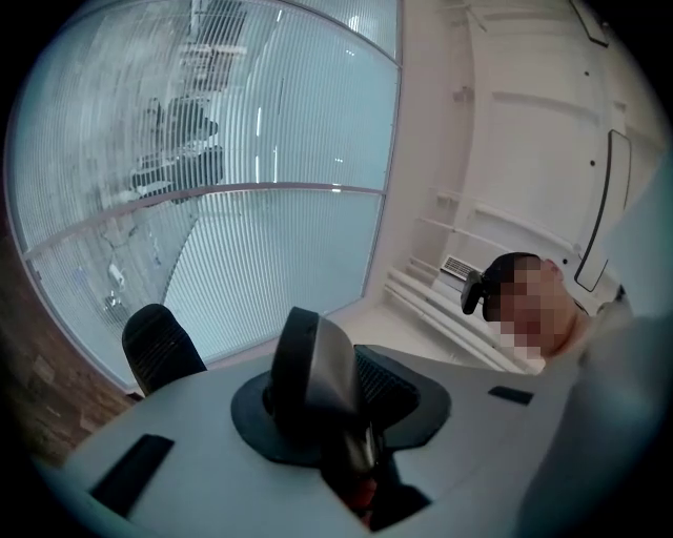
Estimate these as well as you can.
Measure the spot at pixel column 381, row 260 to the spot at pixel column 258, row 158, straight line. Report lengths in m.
It's about 1.397 meters.
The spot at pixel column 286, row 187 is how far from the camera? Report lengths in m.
That's 0.761 meters.
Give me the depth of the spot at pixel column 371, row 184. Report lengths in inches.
Estimated at 43.9 inches.
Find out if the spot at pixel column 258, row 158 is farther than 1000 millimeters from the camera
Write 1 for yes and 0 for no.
0
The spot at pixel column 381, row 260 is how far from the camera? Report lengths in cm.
164.8 centimeters or so.
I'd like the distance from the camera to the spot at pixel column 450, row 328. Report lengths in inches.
Approximately 54.8 inches.
